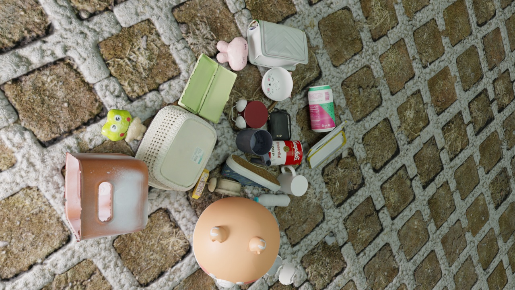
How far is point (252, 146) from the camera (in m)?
1.17
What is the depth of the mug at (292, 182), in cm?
130.4
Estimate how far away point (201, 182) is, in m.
1.16
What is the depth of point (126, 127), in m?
1.01
